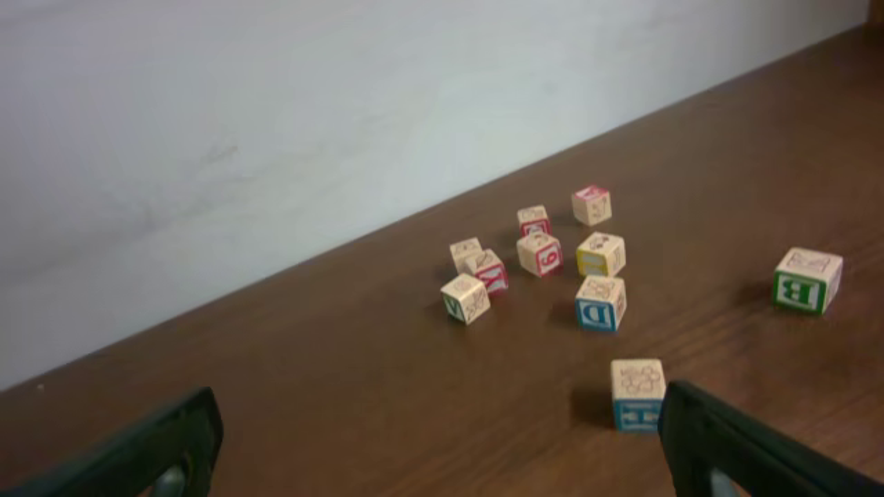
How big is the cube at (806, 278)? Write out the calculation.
True size ≈ 4.2 cm
Opposite edges: (801, 309), (812, 251)
Size in pixels = √((812 - 801)² + (309 - 251)²) = 59 px
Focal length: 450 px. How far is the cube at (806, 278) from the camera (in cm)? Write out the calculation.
Distance from the camera = focal length · true size / size in pixels = 450 · 4.2 / 59 = 32.0 cm
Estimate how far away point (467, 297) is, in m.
0.40
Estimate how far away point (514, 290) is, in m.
0.43
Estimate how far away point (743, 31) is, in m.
0.73
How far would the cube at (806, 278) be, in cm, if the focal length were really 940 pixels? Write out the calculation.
Distance from the camera = focal length · true size / size in pixels = 940 · 4.2 / 59 = 66.9 cm
